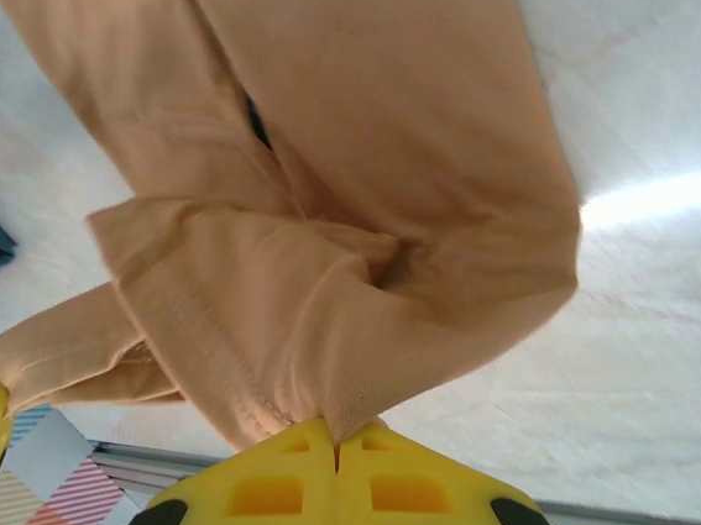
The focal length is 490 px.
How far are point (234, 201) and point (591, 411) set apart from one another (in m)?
0.199

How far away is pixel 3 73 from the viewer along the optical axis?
268mm

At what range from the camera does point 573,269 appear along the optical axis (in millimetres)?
187

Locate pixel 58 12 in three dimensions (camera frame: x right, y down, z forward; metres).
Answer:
(-0.138, -0.118, 0.222)

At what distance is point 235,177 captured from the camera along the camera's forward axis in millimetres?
230

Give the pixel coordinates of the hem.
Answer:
[207, 368]

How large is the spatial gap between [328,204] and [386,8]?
0.269ft

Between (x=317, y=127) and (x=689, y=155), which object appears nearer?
(x=689, y=155)

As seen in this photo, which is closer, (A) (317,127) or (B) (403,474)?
(B) (403,474)

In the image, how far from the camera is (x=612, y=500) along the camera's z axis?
0.269 m

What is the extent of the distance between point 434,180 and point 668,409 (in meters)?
0.147

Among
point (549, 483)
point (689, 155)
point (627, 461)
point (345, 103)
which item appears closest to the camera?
point (689, 155)

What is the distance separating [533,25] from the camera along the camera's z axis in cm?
15.3

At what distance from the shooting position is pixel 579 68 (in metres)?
0.155

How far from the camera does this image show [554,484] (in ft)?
0.922

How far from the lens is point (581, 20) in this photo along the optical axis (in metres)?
0.148

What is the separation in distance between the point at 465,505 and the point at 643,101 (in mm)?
144

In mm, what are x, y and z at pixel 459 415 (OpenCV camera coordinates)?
(62, 88, 280)
